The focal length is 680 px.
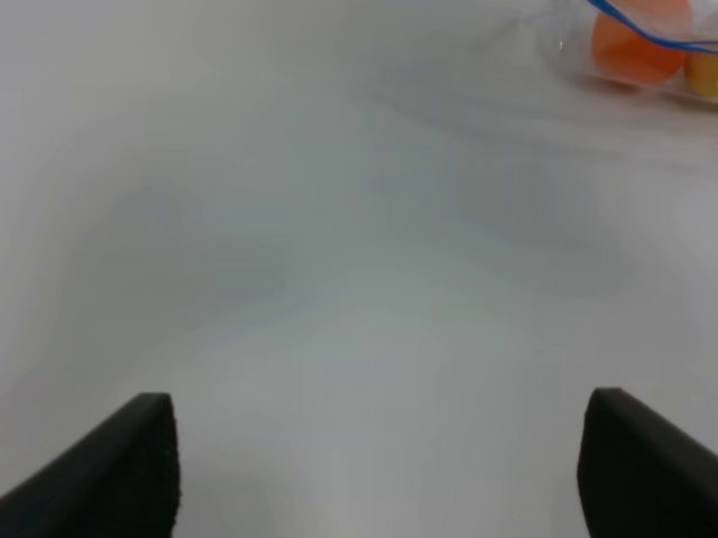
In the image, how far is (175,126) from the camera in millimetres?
453

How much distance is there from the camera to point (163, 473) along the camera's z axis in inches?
4.50

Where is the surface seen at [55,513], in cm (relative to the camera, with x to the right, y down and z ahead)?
(-3.7, 2.9, 8.2)

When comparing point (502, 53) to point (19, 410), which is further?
point (502, 53)

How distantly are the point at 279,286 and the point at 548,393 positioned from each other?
0.539 ft

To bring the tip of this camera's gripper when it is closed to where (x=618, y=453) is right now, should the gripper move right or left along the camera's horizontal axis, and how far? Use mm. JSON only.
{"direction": "right", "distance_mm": 36}

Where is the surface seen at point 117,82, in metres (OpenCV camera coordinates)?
(-0.169, -0.130, 0.468)

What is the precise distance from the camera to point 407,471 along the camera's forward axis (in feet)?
1.14

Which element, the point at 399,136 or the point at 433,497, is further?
the point at 399,136

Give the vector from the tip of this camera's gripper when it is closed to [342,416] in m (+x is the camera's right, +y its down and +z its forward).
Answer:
(-0.015, 0.046, 0.238)

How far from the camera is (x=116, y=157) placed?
1.423ft

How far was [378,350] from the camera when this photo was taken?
1.264 ft

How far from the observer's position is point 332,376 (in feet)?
1.23

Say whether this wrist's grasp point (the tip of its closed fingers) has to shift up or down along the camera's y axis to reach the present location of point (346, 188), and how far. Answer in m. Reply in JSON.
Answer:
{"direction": "up", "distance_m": 0.085}

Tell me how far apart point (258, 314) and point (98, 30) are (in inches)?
10.15

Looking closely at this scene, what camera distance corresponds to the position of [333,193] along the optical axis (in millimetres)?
440

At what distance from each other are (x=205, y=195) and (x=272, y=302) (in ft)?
0.28

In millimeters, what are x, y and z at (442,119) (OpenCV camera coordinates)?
(55, -110, 488)

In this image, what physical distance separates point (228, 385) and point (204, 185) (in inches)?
5.33

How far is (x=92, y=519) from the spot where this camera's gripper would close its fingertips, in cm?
5.2

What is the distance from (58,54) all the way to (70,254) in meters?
0.17

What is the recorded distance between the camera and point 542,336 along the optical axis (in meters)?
0.40

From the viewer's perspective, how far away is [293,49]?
1.667 feet

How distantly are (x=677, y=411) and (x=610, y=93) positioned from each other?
0.26 m
